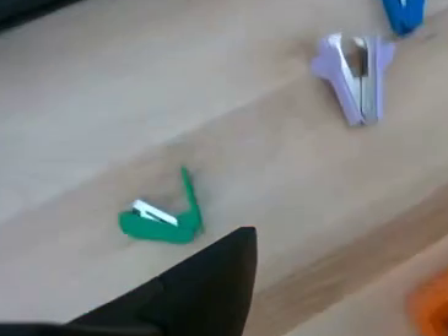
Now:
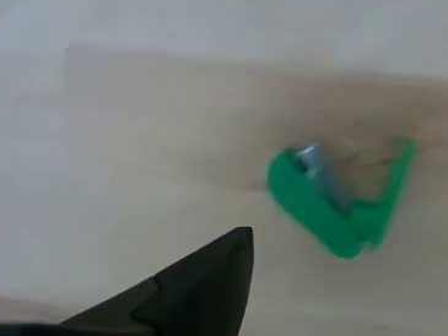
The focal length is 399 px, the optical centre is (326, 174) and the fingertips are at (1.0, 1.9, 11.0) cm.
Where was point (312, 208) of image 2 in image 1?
[157, 229]
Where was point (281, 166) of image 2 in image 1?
[126, 217]
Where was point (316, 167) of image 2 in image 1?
[143, 209]
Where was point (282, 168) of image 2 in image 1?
[127, 218]
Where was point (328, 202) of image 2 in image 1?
[164, 222]
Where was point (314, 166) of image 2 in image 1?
[142, 209]
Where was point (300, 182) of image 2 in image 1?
[141, 220]
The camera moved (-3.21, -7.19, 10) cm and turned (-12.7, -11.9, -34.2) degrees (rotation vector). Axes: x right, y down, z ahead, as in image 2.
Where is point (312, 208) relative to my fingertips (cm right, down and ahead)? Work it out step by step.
Same point in image 1: (157, 229)
Lens distortion: small
Corrected for the turn = (157, 229) rotated by (12.7, 11.9, 34.2) degrees = (265, 68)
Disparity in y = 68 − 208 = -140 px
Pixels from centre = 68 − 174 = -106 px
Depth = (focal length × move down − pixels from centre × move ahead) / disparity = (399 × (-7.19) − (-106) × 10) / (-140) = (-2868.81 − (-1060)) / (-140) = -1808.81 / (-140) = 12.9 cm
Right of the camera = (x − centre x) × depth / focal length = (312 − 326) × 12.9 / 399 = -0.5 cm
Down from the camera = (y − centre y) × depth / focal length = (208 − 174) × 12.9 / 399 = 1.1 cm
Offset = (right, down, depth) − fingertips = (-0.5, 1.1, 12.9) − (1.0, 1.9, 11.0) = (-1.5, -0.8, 1.9) cm
Would closing now pinch that exact spot? no
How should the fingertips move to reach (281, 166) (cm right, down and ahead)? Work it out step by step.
Same point in image 1: (126, 217)
Lens distortion: small
Corrected for the turn = (126, 217) rotated by (12.7, 11.9, 34.2) degrees = (248, 42)
Disparity in y = 42 − 166 = -124 px
Pixels from centre = 42 − 174 = -132 px
Depth = (focal length × move down − pixels from centre × move ahead) / disparity = (399 × (-7.19) − (-132) × 10) / (-124) = (-2868.81 − (-1320)) / (-124) = -1548.81 / (-124) = 12.5 cm
Right of the camera = (x − centre x) × depth / focal length = (281 − 326) × 12.5 / 399 = -1.4 cm
Down from the camera = (y − centre y) × depth / focal length = (166 − 174) × 12.5 / 399 = -0.3 cm
Offset = (right, down, depth) − fingertips = (-1.4, -0.3, 12.5) − (1.0, 1.9, 11.0) = (-2.4, -2.2, 1.5) cm
Would closing now pinch that exact spot? no
